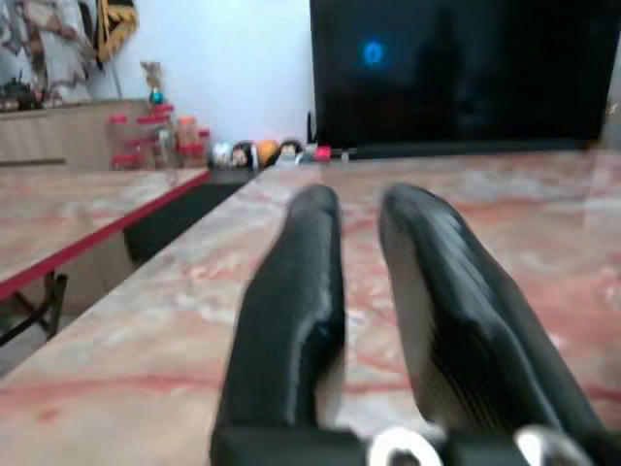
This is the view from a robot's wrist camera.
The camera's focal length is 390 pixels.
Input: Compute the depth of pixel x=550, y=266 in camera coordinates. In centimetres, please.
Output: 35.1 cm
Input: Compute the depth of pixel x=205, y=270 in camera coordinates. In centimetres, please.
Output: 40.6 cm
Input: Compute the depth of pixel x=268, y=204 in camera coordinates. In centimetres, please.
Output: 61.9 cm
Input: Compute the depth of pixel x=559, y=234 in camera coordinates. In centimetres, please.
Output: 41.5 cm
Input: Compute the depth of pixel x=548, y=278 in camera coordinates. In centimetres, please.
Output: 33.2 cm
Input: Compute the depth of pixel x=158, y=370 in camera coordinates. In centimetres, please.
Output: 26.2 cm
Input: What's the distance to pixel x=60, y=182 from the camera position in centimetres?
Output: 92.8 cm
